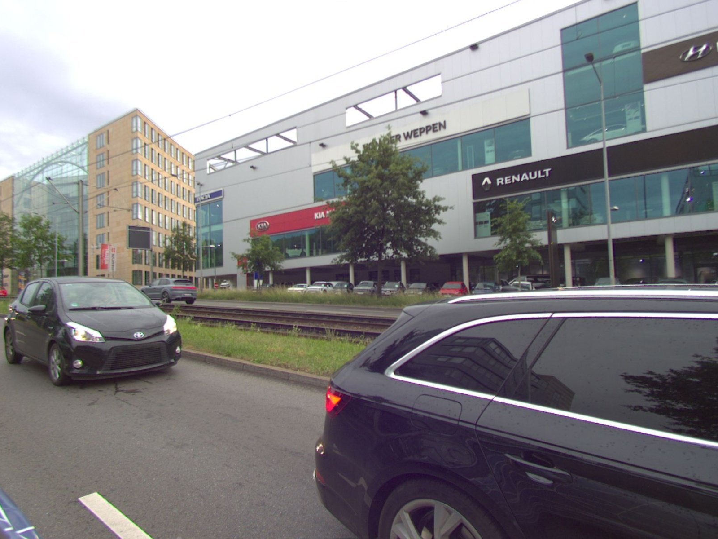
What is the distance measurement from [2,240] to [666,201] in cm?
9246

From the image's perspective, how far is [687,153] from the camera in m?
28.4

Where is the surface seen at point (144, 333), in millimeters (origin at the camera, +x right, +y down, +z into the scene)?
(-3186, 922, 6540)

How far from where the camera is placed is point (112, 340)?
245 inches

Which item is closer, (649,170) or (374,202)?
(374,202)

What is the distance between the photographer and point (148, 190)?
2900 inches

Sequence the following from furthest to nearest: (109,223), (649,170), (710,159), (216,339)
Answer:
1. (109,223)
2. (649,170)
3. (710,159)
4. (216,339)

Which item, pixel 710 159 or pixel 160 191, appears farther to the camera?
pixel 160 191

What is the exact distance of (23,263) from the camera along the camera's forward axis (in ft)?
211

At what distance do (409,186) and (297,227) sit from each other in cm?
2259

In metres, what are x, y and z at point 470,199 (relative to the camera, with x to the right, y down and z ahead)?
(9.11, -5.56, 36.95)

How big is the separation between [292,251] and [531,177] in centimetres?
3813

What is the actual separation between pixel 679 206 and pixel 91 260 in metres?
83.1

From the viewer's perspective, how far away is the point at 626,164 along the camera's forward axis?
30308mm

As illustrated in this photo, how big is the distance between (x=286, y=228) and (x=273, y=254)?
12606 mm

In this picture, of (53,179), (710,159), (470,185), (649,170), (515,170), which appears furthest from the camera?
(470,185)

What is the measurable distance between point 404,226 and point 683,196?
57.2 feet

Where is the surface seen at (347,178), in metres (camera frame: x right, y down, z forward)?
(-0.79, -5.86, 29.70)

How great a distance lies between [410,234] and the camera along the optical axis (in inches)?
1135

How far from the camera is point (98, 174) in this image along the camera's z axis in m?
76.9

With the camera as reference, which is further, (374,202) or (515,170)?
(515,170)

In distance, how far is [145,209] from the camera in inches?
2840

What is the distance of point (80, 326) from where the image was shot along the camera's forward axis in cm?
610
